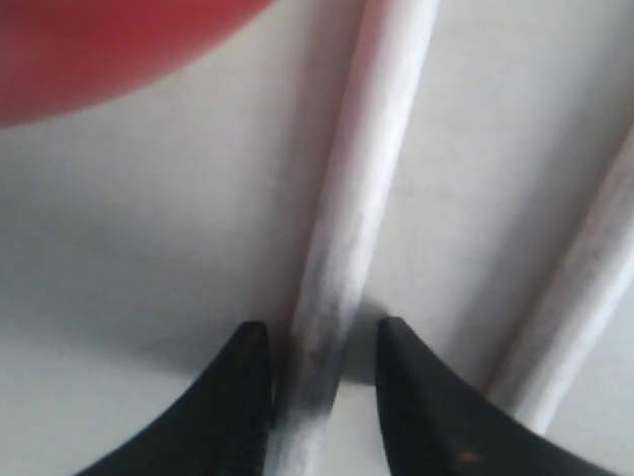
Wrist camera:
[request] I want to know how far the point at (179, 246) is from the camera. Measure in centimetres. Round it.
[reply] Around 12 cm.
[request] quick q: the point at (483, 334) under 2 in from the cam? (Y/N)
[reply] N.
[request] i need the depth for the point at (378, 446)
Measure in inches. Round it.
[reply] Around 5 in.
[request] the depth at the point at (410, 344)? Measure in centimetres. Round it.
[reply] Around 10 cm.
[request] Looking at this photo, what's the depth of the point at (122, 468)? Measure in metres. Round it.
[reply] Around 0.07 m.
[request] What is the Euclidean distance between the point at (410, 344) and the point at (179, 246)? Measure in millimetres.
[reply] Around 57 mm.
